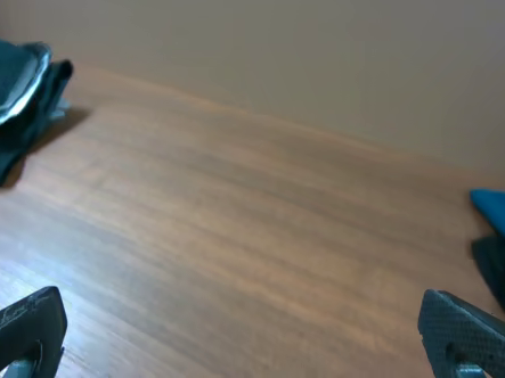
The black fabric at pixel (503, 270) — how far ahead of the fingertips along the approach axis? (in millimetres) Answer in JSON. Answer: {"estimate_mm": 243}
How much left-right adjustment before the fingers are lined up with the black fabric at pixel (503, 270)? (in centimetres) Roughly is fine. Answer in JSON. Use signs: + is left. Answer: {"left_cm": -27}
